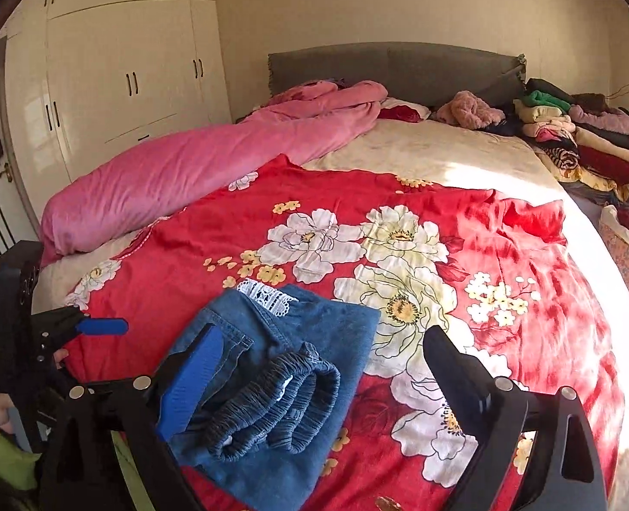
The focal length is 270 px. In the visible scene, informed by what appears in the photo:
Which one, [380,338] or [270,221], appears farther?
[270,221]

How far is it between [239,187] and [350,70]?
1.727 meters

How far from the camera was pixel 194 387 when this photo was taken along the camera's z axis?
8.3cm

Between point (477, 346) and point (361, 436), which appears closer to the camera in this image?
point (361, 436)

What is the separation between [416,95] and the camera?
1.570 meters

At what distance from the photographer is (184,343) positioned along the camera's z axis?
0.241 m

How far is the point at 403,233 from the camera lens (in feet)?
1.360

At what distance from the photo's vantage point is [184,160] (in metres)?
0.591

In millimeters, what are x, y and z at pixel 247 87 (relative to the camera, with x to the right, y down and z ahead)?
(-743, -1810, 2380)

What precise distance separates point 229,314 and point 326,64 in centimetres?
224.1

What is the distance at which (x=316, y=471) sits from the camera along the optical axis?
162 mm

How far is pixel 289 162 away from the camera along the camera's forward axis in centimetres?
72.8

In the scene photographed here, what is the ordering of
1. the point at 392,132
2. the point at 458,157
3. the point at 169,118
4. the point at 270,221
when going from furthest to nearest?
the point at 169,118 → the point at 392,132 → the point at 458,157 → the point at 270,221

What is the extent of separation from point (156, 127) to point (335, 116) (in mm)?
1914

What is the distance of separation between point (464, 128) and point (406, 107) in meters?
0.401

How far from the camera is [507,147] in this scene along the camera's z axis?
938 millimetres

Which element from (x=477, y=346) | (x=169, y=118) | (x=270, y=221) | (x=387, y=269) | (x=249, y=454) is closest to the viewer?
(x=249, y=454)

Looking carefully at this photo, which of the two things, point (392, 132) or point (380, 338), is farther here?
point (392, 132)

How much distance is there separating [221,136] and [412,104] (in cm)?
141.3

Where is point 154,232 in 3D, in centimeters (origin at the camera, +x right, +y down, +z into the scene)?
(-35.2, -5.1, 50.5)

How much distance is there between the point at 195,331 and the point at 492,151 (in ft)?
3.917

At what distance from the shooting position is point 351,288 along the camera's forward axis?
0.326 metres

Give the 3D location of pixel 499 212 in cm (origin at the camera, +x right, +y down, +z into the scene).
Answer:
(33.9, -8.0, 39.7)
